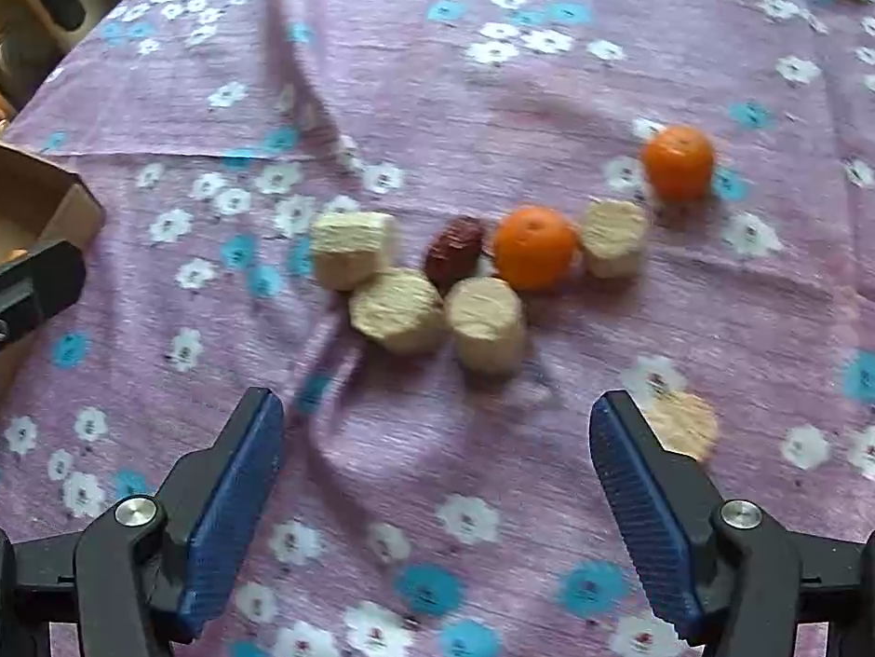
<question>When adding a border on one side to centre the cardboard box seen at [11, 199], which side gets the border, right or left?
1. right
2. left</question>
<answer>2</answer>
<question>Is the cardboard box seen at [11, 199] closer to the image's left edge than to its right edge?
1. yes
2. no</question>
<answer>1</answer>
